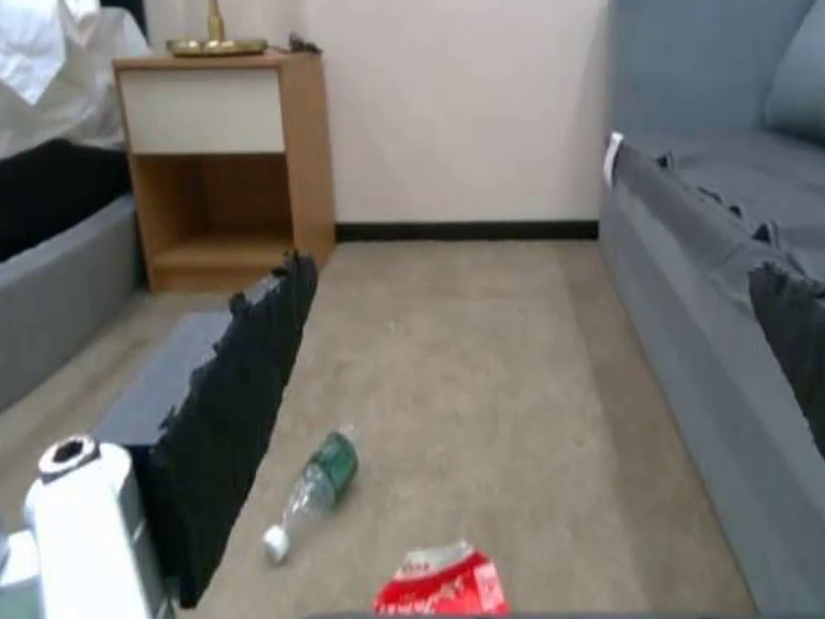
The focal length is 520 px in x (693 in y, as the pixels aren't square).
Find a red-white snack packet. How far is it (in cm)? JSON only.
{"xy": [442, 582], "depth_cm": 59.8}
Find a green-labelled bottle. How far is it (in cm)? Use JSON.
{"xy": [314, 492], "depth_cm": 71.3}
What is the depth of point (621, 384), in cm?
99.8
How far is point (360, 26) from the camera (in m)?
1.50
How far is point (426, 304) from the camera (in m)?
1.28
